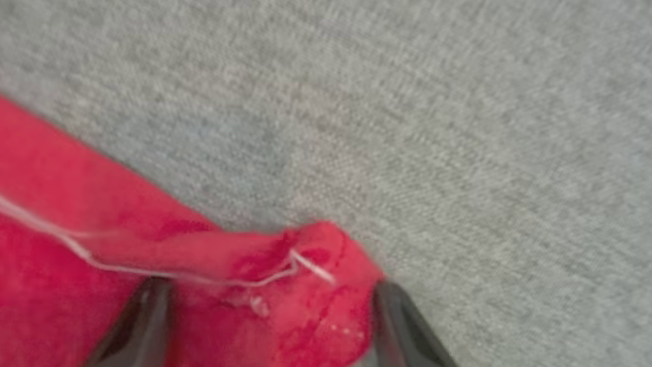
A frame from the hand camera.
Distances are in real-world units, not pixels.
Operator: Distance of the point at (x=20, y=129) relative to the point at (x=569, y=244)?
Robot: Approximately 10.2 centimeters
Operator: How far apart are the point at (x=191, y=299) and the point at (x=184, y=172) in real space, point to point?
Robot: Approximately 2.3 centimeters
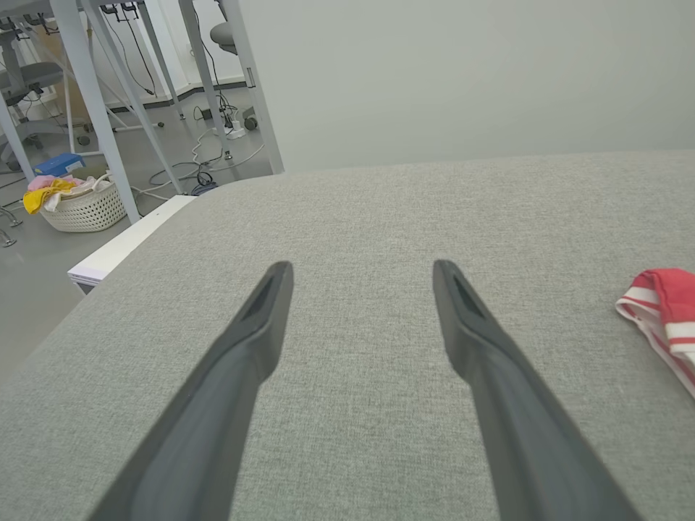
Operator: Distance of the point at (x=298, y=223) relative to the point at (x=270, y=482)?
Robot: Approximately 23.0 centimeters
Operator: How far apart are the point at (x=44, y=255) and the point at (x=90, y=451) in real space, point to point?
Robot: Approximately 139.5 centimeters
